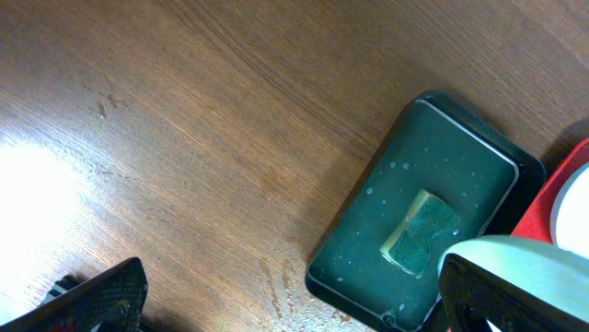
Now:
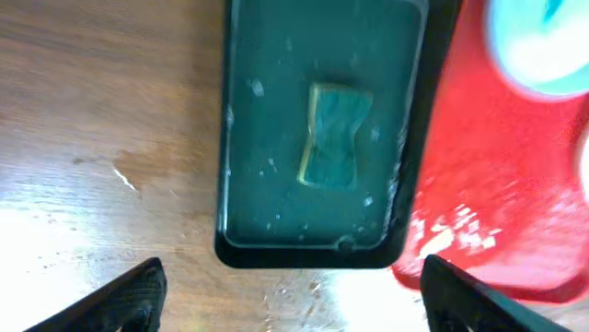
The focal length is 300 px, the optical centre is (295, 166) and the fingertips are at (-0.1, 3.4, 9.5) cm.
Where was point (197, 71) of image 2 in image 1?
[352, 144]
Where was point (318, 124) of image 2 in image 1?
[417, 218]
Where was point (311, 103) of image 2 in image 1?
[417, 201]
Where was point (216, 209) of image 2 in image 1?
[315, 246]
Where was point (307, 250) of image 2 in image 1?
[360, 308]
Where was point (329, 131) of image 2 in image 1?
[422, 226]
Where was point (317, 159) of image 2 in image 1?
[404, 242]
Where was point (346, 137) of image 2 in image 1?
[431, 237]
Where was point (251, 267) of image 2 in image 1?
[323, 301]
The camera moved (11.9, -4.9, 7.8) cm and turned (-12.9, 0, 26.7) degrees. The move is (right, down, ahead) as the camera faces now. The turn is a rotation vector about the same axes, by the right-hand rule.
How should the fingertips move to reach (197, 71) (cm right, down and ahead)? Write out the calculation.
Match in image 1: (352, 144)
Lens distortion: small
With the camera's turn undone = (352, 144) rotated by (12.9, 0, -26.7) degrees = (322, 51)
Shift in x = 322 − 197 = 125 px
Pixels from centre = 322 − 295 = 27 px
Depth = (focal length × move right − pixels from centre × move ahead) ÷ shift = (300 × 11.9 − 27 × 7.8) ÷ 125 = (3570 − 210.6) ÷ 125 = 3359.4 ÷ 125 = 26.9 cm
Right of the camera = (x − centre x) × depth ÷ focal length = (197 − 295) × 26.9 ÷ 300 = -8.8 cm
Down from the camera = (y − centre y) × depth ÷ focal length = (71 − 166) × 26.9 ÷ 300 = -8.5 cm
From the fingertips = (right, down, depth) − fingertips = (-8.8, -8.5, 26.9) − (-0.1, 3.4, 9.5) = (-8.7, -11.9, 17.4) cm
Is that point where the fingertips would close? no
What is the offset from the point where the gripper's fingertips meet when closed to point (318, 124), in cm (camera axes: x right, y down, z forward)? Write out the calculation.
Match in image 1: (417, 218)
Lens distortion: small
With the camera's turn undone = (417, 218) rotated by (12.9, 0, -26.7) degrees = (413, 92)
Shift in x = 413 − 318 = 95 px
Pixels from centre = 413 − 295 = 118 px
Depth = (focal length × move right − pixels from centre × move ahead) ÷ shift = (300 × 11.9 − 118 × 7.8) ÷ 95 = (3570 − 920.4) ÷ 95 = 2649.6 ÷ 95 = 27.9 cm
Right of the camera = (x − centre x) × depth ÷ focal length = (318 − 295) × 27.9 ÷ 300 = 2.1 cm
Down from the camera = (y − centre y) × depth ÷ focal length = (124 − 166) × 27.9 ÷ 300 = -3.9 cm
From the fingertips = (right, down, depth) − fingertips = (2.1, -3.9, 27.9) − (-0.1, 3.4, 9.5) = (2.2, -7.3, 18.4) cm
Is that point where the fingertips would close? no
